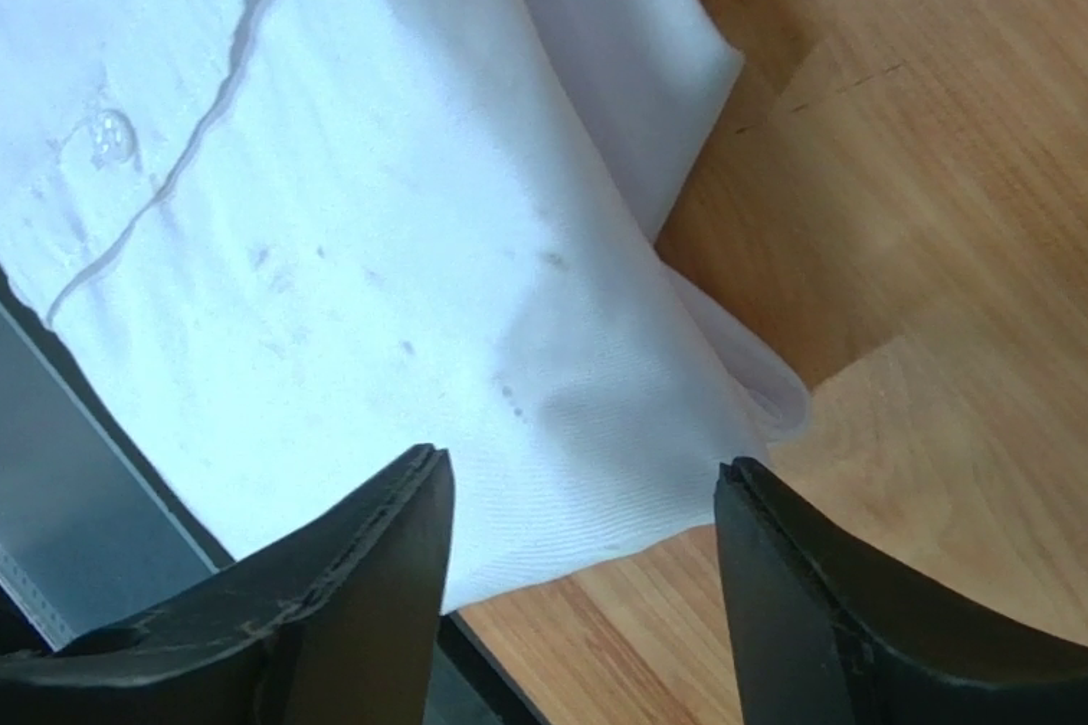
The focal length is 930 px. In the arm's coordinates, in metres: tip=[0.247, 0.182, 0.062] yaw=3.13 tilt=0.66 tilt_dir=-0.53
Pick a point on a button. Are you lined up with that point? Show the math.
Button: pixel (111, 130)
Spot straight below the gripper: (623, 431)
Error right in the picture ≈ -0.131 m
Error up in the picture ≈ 0.030 m
Picture right, in the arm's axes = (cos(yaw), sin(yaw)) = (cos(3.13), sin(3.13)) = (-1.000, 0.012)
Picture up, in the arm's axes = (-sin(yaw), cos(yaw)) = (-0.012, -1.000)
Move = error right · picture right + error up · picture up = -0.131 · (-1.000, 0.012) + 0.030 · (-0.012, -1.000) = (0.131, -0.032) m
New position = tip + move = (0.247, 0.182) + (0.131, -0.032) = (0.378, 0.150) m
Length of the move = √(0.131² + (-0.032)²) = 0.135 m
Lined up (within 0.02 m)? 0.135 ≥ 0.02, so no
